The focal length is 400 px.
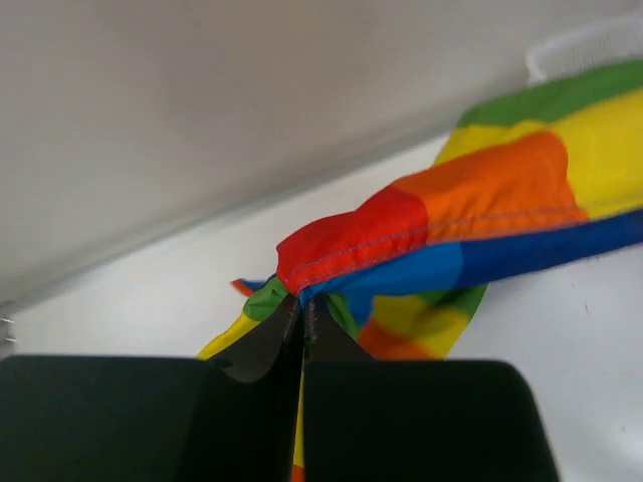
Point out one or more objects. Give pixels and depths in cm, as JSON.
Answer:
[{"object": "hem", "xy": [352, 246], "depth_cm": 13.1}]

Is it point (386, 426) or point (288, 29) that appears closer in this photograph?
point (386, 426)

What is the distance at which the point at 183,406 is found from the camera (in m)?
0.03

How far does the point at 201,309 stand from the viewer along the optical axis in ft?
1.82

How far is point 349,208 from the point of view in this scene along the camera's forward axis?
0.63 metres

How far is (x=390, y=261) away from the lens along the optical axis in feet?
0.45

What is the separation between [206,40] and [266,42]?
0.06 meters

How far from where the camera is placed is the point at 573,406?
1.706 feet

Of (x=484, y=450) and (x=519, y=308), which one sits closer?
(x=484, y=450)

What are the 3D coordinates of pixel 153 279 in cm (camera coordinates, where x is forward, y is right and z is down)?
(57.1, -24.4, 5.1)

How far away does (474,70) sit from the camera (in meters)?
0.62

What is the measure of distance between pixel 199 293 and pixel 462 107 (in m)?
0.56

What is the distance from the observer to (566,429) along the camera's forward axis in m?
0.51

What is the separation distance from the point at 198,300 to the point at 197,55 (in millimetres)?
329

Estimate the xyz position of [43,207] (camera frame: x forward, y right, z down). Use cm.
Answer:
(43.0, -30.6, -4.1)

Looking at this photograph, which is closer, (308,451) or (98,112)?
(308,451)

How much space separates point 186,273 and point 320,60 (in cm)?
34.5

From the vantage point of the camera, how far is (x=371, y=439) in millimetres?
30
